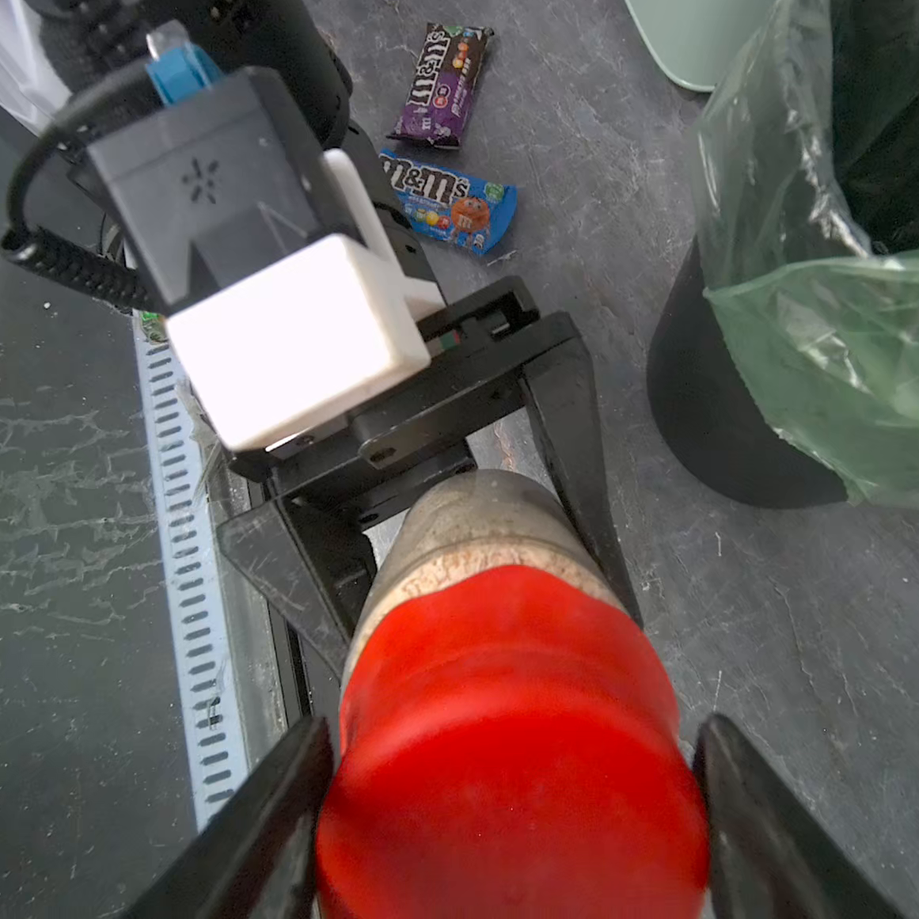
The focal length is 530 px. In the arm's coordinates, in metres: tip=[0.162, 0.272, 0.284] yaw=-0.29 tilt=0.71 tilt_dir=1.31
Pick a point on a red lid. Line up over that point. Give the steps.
Red lid: at (512, 798)
Where the gripper would land: (513, 745)
Error right in the picture ~ 0.000 m
Error up in the picture ~ -0.002 m
Picture right, in the arm's axes = (cos(yaw), sin(yaw)) = (cos(-0.29), sin(-0.29)) = (0.958, -0.286)
Picture up, in the arm's axes = (-sin(yaw), cos(yaw)) = (0.286, 0.958)
Move = error right * picture right + error up * picture up = 0.000 * (0.958, -0.286) + (-0.002) * (0.286, 0.958) = (-0.001, -0.002) m
New position = tip + move = (0.162, 0.272) + (-0.001, -0.002) = (0.161, 0.270) m
Distance to move = sqrt((-0.001)**2 + (-0.002)**2) = 0.002 m
Lined up to begin with (within 0.02 m)? 0.002 < 0.02, so yes
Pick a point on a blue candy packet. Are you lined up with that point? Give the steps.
Blue candy packet: at (459, 208)
Where the gripper would land: (513, 745)
Error right in the picture ~ -0.051 m
Error up in the picture ~ 0.291 m
Picture right, in the arm's axes = (cos(yaw), sin(yaw)) = (cos(-0.29), sin(-0.29)) = (0.958, -0.286)
Picture up, in the arm's axes = (-sin(yaw), cos(yaw)) = (0.286, 0.958)
Move = error right * picture right + error up * picture up = -0.051 * (0.958, -0.286) + 0.291 * (0.286, 0.958) = (0.034, 0.293) m
New position = tip + move = (0.162, 0.272) + (0.034, 0.293) = (0.196, 0.565) m
Distance to move = sqrt(0.034**2 + 0.293**2) = 0.295 m
Lined up (within 0.02 m)? 0.295 >= 0.02, so no
